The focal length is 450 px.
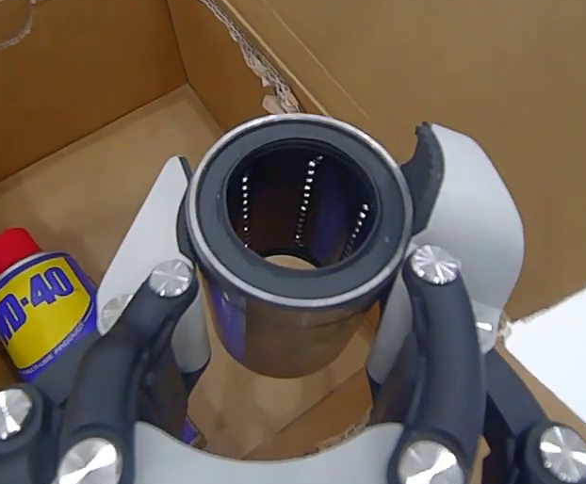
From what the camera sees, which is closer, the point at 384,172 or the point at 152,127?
the point at 384,172

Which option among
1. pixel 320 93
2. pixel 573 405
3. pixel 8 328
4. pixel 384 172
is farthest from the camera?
pixel 573 405

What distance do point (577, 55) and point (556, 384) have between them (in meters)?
0.29

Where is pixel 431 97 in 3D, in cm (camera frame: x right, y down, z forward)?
(5.3, -5.6, 17.3)

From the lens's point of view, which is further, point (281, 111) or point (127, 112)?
point (127, 112)

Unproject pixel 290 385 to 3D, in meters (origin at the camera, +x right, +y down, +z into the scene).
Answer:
(-0.006, 0.099, 0.332)

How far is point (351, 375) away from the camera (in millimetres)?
333

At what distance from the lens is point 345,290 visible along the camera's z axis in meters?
0.10

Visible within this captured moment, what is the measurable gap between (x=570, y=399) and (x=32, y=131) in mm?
458

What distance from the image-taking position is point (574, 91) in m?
0.14

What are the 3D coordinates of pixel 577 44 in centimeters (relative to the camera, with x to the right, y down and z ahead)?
(8.5, -5.8, 12.8)

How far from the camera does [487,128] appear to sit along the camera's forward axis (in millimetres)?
162

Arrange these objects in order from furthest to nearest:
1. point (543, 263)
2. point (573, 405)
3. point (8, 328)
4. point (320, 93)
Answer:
point (573, 405) > point (8, 328) > point (320, 93) > point (543, 263)

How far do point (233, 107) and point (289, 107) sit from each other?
104mm

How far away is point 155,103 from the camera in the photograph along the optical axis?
39.1cm

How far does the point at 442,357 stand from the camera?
8.3cm

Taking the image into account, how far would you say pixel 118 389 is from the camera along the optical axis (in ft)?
0.26

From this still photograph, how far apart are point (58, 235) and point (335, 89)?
0.865 ft

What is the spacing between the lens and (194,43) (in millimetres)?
314

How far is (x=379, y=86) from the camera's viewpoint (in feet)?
0.62

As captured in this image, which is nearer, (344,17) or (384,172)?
(384,172)

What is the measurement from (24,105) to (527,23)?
330 millimetres

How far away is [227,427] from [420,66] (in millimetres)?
263
